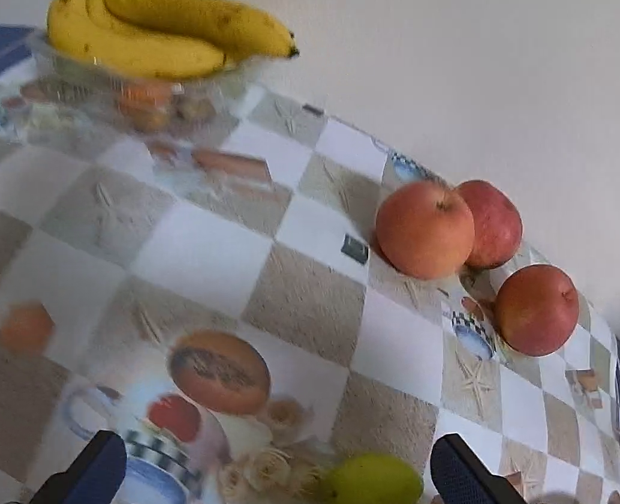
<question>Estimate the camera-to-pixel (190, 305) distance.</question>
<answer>About 18.3cm.</answer>
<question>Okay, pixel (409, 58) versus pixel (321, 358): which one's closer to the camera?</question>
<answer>Pixel (321, 358).</answer>
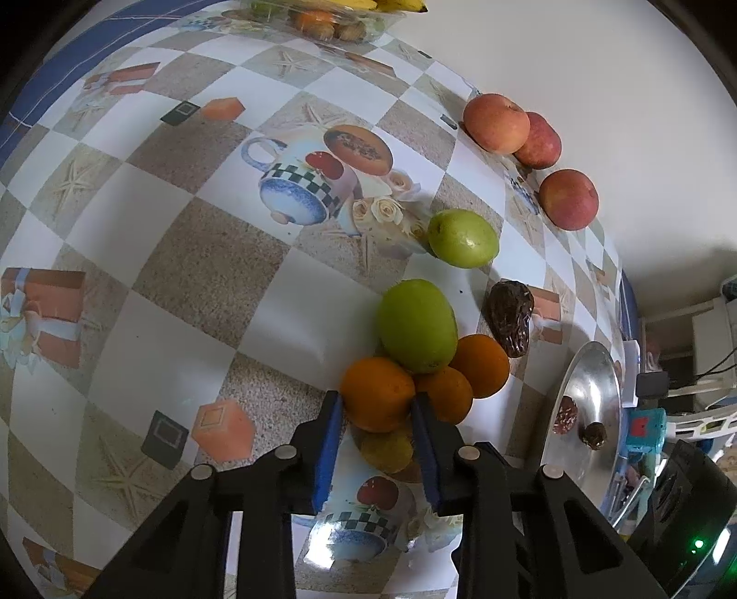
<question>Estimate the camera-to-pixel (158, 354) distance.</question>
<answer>About 10.4cm.</answer>
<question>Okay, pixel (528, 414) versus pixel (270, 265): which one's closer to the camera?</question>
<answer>Pixel (270, 265).</answer>
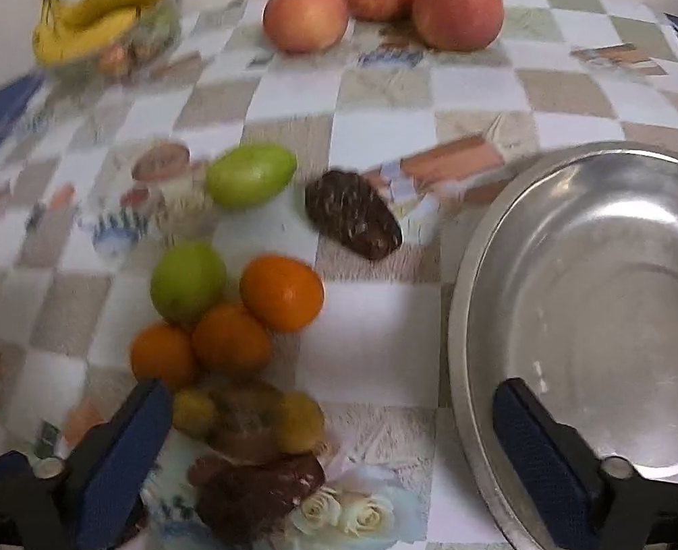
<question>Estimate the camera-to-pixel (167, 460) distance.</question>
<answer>About 17.8cm.</answer>
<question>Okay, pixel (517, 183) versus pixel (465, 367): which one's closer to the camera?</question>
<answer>Pixel (465, 367).</answer>
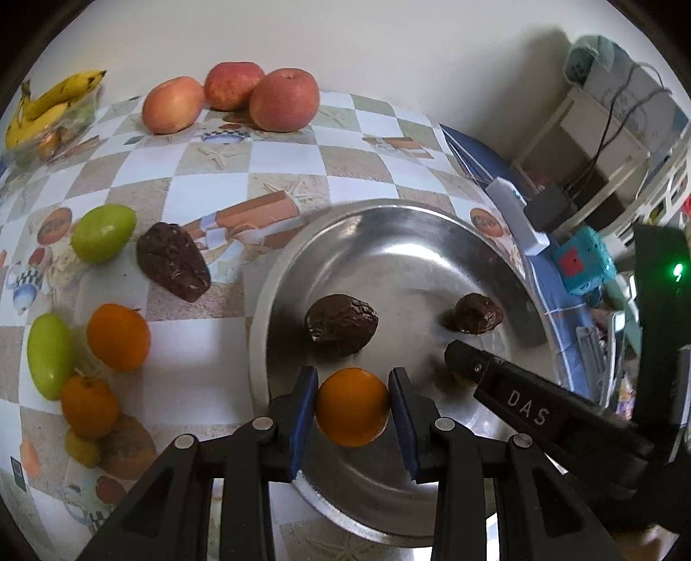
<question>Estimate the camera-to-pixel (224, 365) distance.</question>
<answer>About 13.2cm.</answer>
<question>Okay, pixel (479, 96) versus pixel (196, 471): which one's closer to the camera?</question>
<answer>Pixel (196, 471).</answer>
